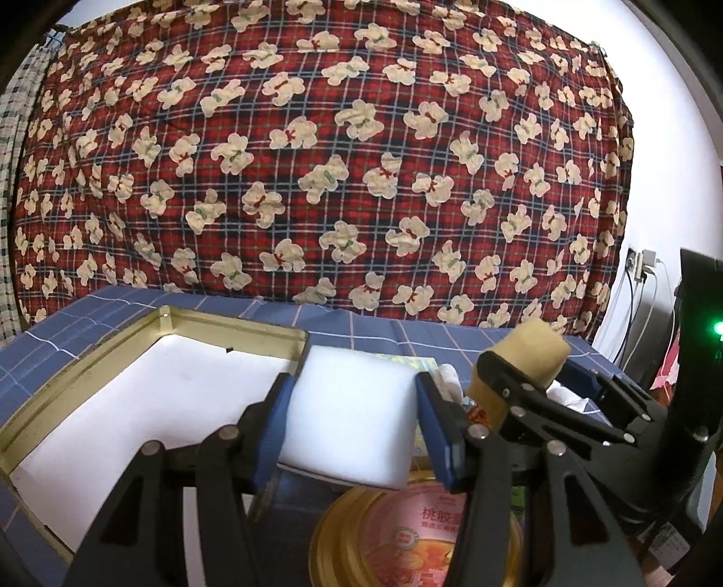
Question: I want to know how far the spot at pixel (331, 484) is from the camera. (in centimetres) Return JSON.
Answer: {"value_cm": 16.8}

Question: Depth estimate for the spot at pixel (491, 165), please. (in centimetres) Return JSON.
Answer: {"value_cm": 41.1}

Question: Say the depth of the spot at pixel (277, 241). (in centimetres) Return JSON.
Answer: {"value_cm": 43.0}

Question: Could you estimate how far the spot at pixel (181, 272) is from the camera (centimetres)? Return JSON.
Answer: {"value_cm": 44.2}

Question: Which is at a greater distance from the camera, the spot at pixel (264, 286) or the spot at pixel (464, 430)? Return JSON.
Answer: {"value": "spot at pixel (264, 286)"}

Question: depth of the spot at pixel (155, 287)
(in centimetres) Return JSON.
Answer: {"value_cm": 46.7}

